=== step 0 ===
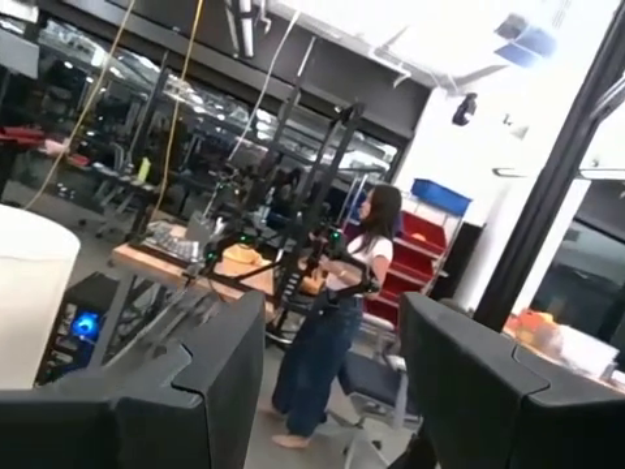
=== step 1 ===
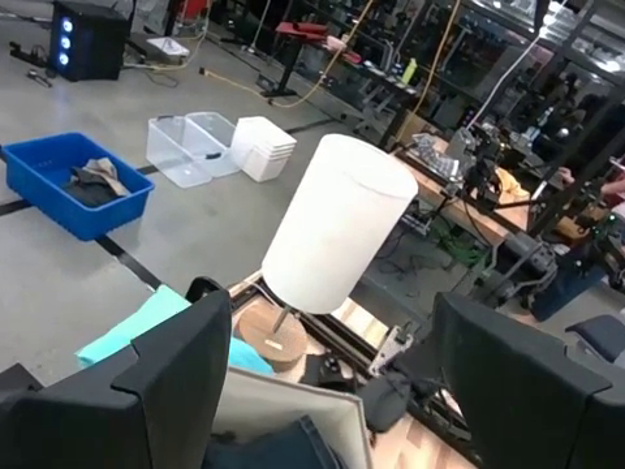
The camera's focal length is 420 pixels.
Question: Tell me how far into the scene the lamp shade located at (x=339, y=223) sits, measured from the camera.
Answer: ~0.60 m.

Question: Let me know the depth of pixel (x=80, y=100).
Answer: ~2.76 m.

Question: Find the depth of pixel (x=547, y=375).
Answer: ~0.07 m.

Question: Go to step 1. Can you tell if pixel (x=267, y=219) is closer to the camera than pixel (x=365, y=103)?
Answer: Yes.

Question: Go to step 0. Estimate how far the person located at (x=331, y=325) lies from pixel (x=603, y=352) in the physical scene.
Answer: ~1.76 m.

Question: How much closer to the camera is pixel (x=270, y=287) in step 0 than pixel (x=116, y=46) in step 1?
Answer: 0.76 m.

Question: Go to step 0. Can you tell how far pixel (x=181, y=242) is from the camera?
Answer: ~2.19 m.

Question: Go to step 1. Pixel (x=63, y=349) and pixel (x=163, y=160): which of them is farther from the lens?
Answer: Pixel (x=163, y=160).

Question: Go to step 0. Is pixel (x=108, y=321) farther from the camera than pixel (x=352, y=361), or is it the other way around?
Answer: Pixel (x=352, y=361).

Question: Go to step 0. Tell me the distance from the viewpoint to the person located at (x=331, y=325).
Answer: ~2.31 m.

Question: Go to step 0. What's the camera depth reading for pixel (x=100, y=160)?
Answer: ~3.97 m.

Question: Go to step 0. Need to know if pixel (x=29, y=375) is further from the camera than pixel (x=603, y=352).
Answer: No.

